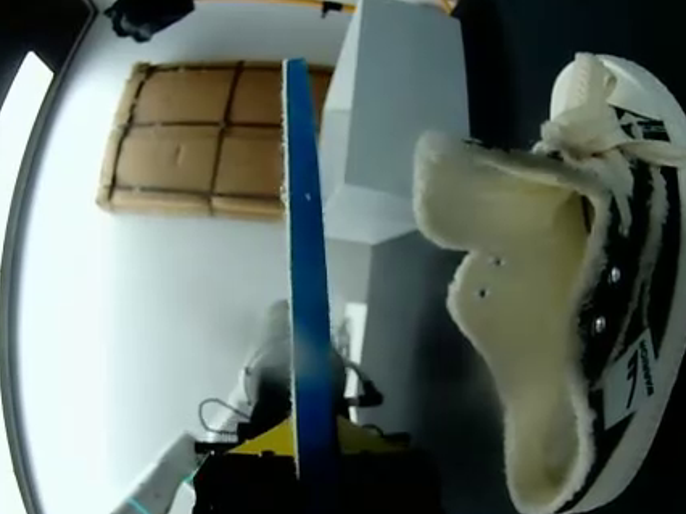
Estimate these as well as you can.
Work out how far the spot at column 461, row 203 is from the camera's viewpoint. about 15cm
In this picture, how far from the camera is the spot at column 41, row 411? about 118cm
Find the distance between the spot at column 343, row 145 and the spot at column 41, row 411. about 202cm
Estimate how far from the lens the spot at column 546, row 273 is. about 15cm
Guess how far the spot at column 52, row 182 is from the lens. about 133cm
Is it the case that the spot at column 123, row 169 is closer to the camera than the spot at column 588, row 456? no
